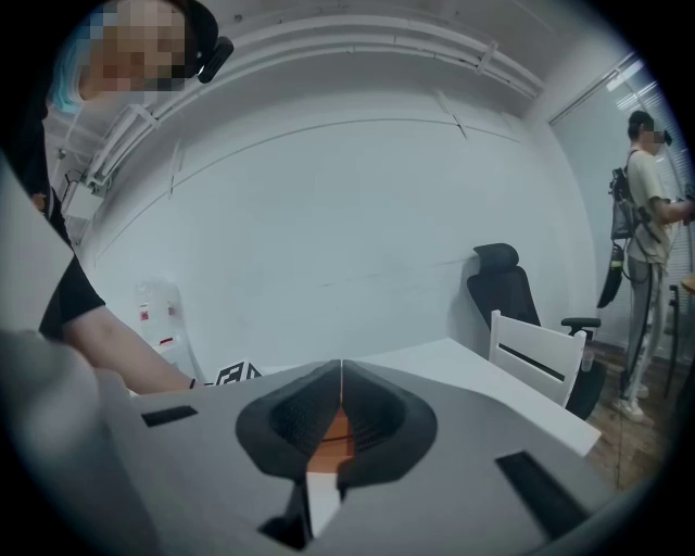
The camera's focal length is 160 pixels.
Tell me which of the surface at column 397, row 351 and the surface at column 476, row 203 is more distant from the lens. the surface at column 476, row 203
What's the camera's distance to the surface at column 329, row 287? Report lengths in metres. 0.866 meters
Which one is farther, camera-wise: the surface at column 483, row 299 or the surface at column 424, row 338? the surface at column 424, row 338
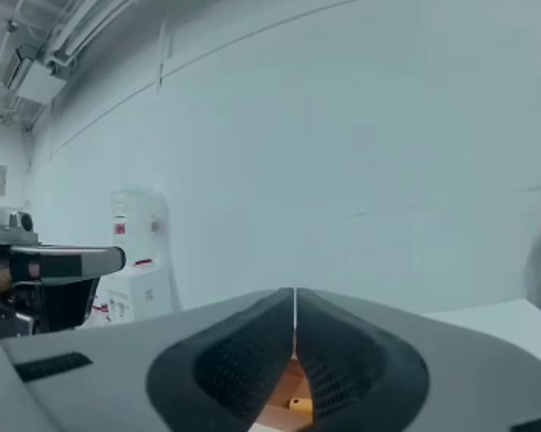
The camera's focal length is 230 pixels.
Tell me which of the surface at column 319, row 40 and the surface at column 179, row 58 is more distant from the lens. the surface at column 179, row 58
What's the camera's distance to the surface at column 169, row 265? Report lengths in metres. 1.397 meters
